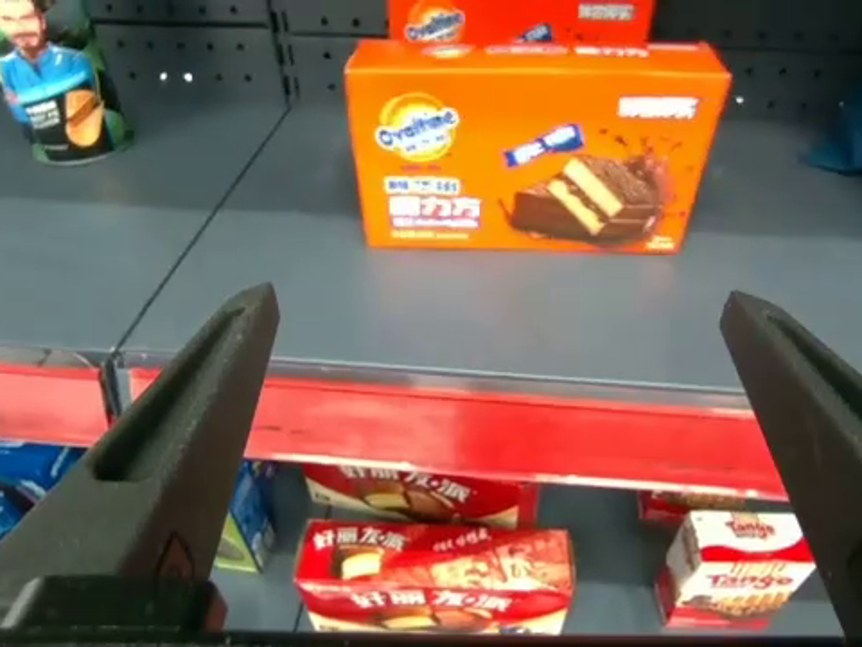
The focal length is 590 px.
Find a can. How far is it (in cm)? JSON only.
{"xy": [52, 81], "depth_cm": 36.6}
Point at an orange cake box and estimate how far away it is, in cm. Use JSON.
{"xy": [532, 146], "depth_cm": 30.0}
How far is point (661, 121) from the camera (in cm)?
28.9
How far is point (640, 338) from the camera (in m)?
0.284
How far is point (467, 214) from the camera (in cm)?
32.4
